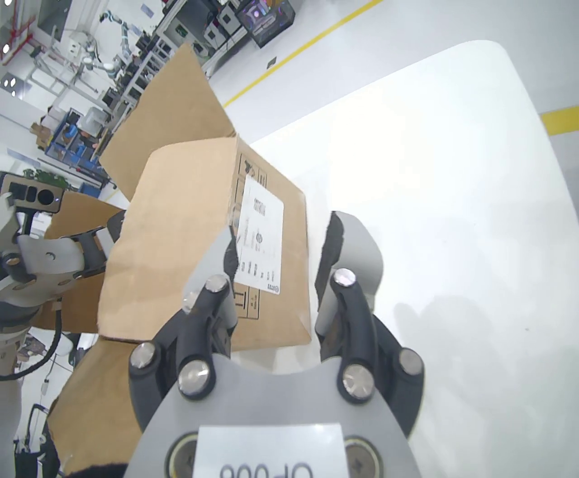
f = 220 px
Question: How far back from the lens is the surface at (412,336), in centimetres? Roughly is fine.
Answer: 22 centimetres.

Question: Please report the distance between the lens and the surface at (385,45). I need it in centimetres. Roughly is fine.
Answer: 123 centimetres.

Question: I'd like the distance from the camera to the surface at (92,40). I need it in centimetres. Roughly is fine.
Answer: 376 centimetres.

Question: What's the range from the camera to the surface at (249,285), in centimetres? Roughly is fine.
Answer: 22 centimetres.

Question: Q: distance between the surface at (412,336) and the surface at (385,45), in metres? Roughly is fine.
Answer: 1.67 metres.

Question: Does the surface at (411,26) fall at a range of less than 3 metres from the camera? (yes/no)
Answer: Yes.

